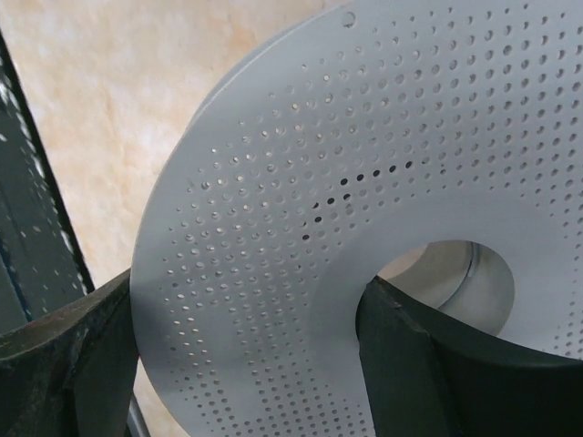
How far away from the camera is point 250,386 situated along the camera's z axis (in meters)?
0.133

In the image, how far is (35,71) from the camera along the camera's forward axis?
11.43 inches

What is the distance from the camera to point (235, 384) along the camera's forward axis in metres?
0.132

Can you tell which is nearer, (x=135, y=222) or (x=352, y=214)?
(x=352, y=214)

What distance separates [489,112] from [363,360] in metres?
0.083

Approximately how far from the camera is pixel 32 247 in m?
0.313

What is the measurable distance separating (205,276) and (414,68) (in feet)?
0.263

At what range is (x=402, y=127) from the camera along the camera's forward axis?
10.7 cm

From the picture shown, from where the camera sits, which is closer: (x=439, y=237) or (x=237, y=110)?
(x=237, y=110)

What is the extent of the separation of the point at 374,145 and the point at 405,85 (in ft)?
0.055

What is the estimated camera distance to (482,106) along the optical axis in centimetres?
10.8

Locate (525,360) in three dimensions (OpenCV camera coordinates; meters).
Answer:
(0.038, 0.023, 0.066)

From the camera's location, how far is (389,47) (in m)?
0.099

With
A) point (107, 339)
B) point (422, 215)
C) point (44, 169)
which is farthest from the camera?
point (44, 169)

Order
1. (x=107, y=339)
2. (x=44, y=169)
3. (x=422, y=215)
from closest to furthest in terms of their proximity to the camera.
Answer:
(x=107, y=339) → (x=422, y=215) → (x=44, y=169)

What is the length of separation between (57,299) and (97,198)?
9.6cm

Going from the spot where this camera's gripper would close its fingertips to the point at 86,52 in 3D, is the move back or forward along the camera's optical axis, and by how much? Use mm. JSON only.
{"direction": "forward", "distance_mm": 136}

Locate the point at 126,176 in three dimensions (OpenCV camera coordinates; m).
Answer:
(-0.129, -0.033, 0.298)

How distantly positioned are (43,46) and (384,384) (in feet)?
1.084

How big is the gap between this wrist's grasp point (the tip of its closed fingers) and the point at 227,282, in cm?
3.2

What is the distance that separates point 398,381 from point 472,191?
0.058 meters

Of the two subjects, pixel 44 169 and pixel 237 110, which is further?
pixel 44 169

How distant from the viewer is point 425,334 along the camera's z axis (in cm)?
8.5

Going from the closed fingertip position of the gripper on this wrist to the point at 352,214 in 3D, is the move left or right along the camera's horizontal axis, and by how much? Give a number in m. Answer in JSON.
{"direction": "right", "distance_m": 0.031}

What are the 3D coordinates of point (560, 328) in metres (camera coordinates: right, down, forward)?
(0.093, 0.038, 0.141)

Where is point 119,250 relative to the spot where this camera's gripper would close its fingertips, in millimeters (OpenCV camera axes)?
(-125, 5, 161)

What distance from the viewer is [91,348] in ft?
0.284
